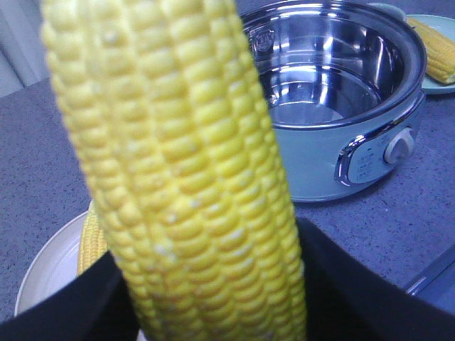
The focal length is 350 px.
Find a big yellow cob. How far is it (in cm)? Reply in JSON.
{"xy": [163, 106], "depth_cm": 6.6}
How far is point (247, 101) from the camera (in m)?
0.075
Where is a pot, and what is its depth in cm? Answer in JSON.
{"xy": [342, 64], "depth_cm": 46.0}
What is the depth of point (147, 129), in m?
0.068
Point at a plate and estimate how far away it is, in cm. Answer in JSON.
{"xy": [443, 24], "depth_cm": 62.0}
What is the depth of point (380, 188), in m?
0.406
